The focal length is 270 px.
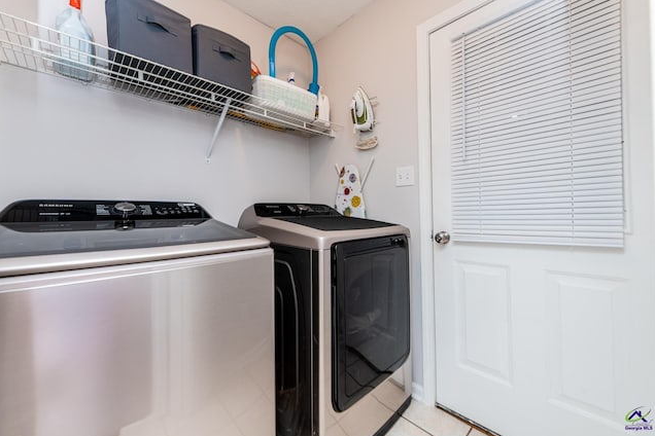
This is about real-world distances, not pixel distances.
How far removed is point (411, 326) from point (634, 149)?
1.26 m

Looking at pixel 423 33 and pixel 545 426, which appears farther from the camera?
pixel 423 33

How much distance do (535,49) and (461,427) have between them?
184cm

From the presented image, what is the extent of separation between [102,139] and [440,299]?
1.94 m

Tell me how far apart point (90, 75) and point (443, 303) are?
2.07 metres

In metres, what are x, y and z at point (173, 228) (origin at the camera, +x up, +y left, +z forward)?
(-0.04, 0.62, 1.09)

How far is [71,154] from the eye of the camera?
1243 millimetres

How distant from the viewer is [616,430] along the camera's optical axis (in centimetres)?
104

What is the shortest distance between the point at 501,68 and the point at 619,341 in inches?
49.3

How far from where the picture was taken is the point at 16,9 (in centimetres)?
112

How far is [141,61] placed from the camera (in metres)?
1.13

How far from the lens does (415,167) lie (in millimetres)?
1584

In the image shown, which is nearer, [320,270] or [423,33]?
[320,270]

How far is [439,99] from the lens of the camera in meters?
1.50

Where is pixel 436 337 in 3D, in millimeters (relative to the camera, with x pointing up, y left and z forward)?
(-685, -620, 1540)

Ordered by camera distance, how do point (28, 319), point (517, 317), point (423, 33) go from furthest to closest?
1. point (423, 33)
2. point (517, 317)
3. point (28, 319)

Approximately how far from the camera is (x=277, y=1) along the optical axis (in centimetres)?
174

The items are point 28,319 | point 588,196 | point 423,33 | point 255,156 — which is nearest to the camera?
point 28,319

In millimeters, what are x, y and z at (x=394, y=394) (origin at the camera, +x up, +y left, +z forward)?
(-929, -355, 1418)

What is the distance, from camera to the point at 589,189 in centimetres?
107

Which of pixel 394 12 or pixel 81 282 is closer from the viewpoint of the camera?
pixel 81 282

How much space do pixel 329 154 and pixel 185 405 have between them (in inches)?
67.8

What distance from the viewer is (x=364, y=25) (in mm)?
1871
